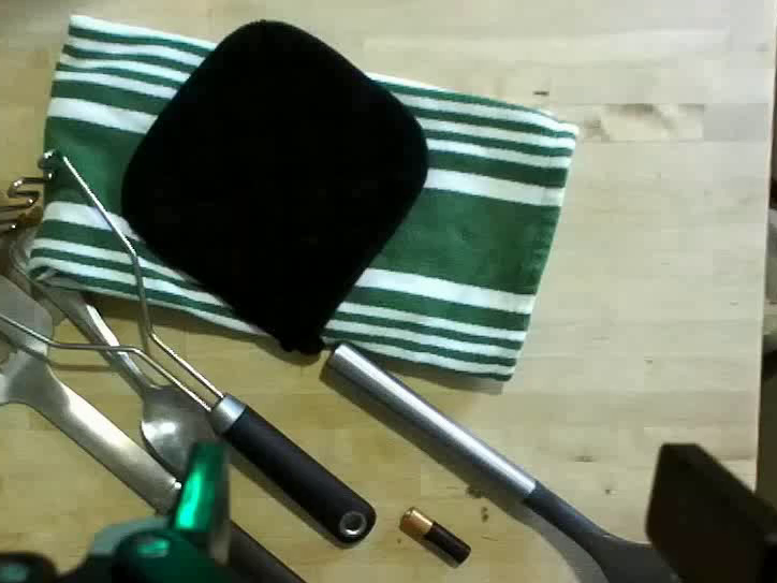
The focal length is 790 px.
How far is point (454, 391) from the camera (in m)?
0.524
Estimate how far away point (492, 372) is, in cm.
50.4
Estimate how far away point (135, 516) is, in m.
0.531
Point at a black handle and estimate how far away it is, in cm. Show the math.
Pixel: (305, 479)
Opposite edges: (214, 408), (367, 533)
Size in pixels = sqrt((367 - 214)**2 + (533 - 408)**2) = 198 px
Real size ~ 13.0 cm
Distance = focal length * real size / size in pixels = 790 * 13.0 / 198 = 51.9 cm
